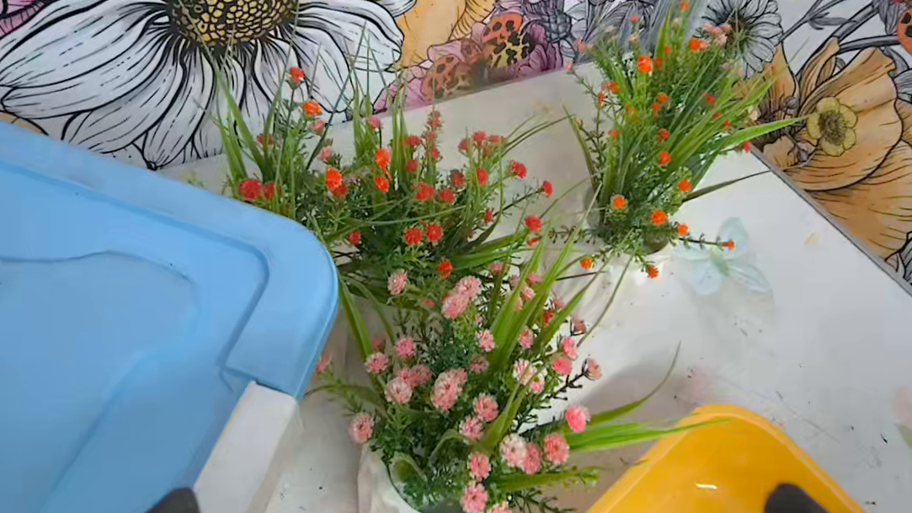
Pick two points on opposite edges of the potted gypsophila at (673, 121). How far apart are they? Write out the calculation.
Physical size ~ 20.7 cm
Opposite edges: (602, 249), (725, 30)
Size in the image = sqrt((725 - 602)**2 + (249 - 30)**2) = 251 px
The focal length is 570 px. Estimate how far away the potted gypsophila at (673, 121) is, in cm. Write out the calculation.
Distance = focal length * physical size / size in the image = 570 * 20.7 / 251 = 47.0 cm
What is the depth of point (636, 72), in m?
0.491
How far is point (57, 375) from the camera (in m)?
0.197
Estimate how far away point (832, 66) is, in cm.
66.0
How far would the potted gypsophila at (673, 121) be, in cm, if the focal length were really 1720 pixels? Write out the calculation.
Distance = focal length * physical size / size in the image = 1720 * 20.7 / 251 = 141.8 cm
